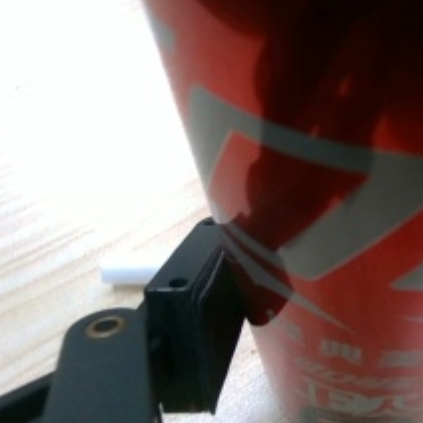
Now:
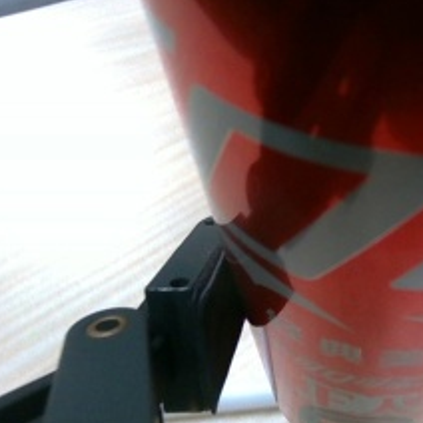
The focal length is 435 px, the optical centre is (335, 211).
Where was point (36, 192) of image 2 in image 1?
[73, 82]
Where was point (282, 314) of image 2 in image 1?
on the gripper
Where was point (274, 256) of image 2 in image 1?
on the gripper
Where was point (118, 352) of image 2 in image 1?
on the gripper
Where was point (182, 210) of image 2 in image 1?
hidden
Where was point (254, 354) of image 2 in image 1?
hidden
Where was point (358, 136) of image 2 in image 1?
on the gripper
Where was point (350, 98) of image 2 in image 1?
on the gripper
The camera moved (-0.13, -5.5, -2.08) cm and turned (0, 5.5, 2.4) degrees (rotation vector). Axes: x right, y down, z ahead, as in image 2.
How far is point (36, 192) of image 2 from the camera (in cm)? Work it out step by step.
Same point in image 1: (73, 82)
Lens distortion: small
Without the rotation = (73, 82) rotated by (0, -5.5, -2.4) degrees = (7, 86)
Parallax in y = 86 - 192 = -106 px
Pixels from centre = 86 - 211 = -125 px
Depth = (focal length * move down - pixels from centre * move ahead) / parallax = (435 * (-5.5) - (-125) * (-2.08)) / (-106) = (-2392.5 - 260) / (-106) = -2652.5 / (-106) = 25.0 cm
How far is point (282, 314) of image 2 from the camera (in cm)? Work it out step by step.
Same point in image 1: it moves with the camera, so can't triangulate
Estimated depth ~ 6.9 cm
